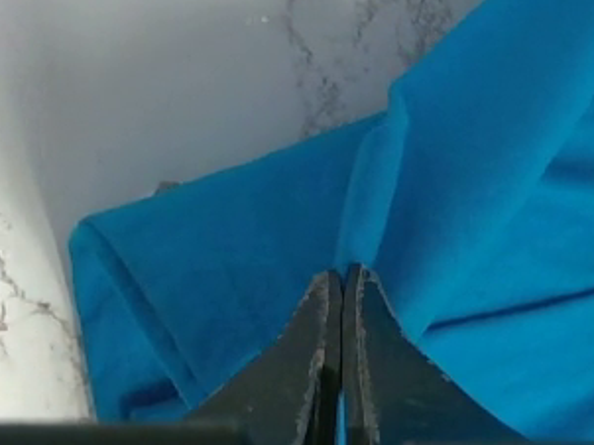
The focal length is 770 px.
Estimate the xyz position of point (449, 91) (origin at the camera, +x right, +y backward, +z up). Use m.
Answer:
(0.047, -0.234, 0.040)

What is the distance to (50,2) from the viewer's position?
0.201 m

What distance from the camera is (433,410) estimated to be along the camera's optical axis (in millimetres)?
81

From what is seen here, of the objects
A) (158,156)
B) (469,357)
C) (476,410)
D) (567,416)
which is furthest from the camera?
(567,416)

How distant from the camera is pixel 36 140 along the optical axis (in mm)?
212

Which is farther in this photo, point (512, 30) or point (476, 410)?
point (512, 30)

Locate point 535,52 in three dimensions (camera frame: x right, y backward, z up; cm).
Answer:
(7.5, -23.6, 5.4)

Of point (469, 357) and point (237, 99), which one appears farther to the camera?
point (469, 357)

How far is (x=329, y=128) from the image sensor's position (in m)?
0.239

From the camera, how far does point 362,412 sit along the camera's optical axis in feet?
0.268

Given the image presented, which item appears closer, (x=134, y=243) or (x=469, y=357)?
(x=134, y=243)

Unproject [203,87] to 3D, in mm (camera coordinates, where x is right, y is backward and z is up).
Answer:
(-26, -222, 39)

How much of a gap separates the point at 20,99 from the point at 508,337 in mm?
190

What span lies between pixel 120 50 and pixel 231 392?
144 mm

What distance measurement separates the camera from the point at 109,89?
21.3 centimetres

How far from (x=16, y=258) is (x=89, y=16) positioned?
70 millimetres

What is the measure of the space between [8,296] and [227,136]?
76mm

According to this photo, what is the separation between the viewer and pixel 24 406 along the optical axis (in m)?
0.238

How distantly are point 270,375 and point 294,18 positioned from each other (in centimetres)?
15.1

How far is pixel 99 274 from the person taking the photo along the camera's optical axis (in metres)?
0.228

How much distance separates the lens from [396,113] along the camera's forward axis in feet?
0.759

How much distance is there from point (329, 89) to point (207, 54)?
0.039 meters

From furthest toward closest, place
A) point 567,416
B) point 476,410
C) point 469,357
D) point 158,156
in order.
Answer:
point 567,416, point 469,357, point 158,156, point 476,410
